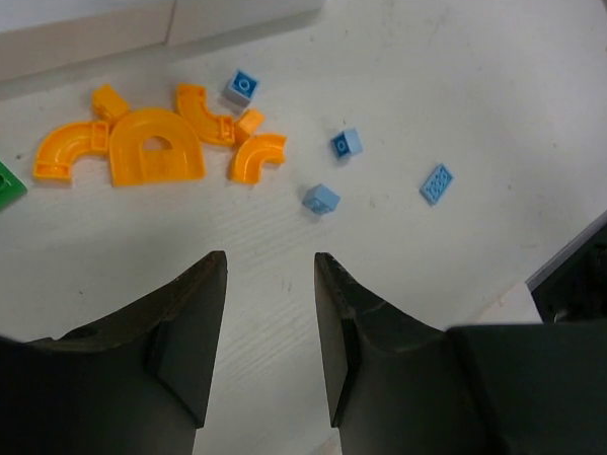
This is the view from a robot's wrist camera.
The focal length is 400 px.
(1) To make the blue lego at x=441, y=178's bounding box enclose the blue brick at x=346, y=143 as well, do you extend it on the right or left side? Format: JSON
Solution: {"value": "left"}
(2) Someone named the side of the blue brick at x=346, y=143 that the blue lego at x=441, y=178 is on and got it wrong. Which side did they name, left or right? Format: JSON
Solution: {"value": "left"}
